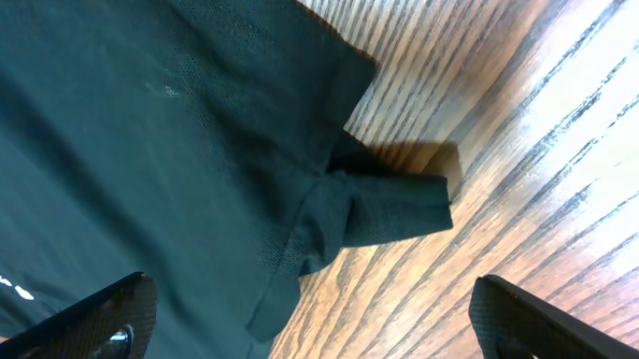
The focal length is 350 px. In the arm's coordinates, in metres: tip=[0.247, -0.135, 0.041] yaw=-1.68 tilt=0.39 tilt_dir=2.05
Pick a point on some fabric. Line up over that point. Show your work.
Fabric: at (171, 166)
Spot straight below the gripper: (352, 190)
Offset right in the image ≈ -0.088 m
Offset up in the image ≈ -0.015 m, after correcting for the viewing angle (in raw pixels, the point is above the landing spot)
Image right, in the arm's axes = (cos(yaw), sin(yaw)) = (cos(-1.68), sin(-1.68)) = (-0.109, -0.994)
Image up, in the arm's axes = (-sin(yaw), cos(yaw)) = (0.994, -0.109)
Move = offset right · image right + offset up · image up = -0.088 · (-0.109, -0.994) + (-0.015) · (0.994, -0.109) = (-0.005, 0.089) m
Goal = tip + move = (0.247, -0.135) + (-0.005, 0.089) = (0.242, -0.046) m
Length of the move = √((-0.005)² + 0.089²) = 0.089 m
Already lined up (within 0.02 m)? 0.089 ≥ 0.02, so no
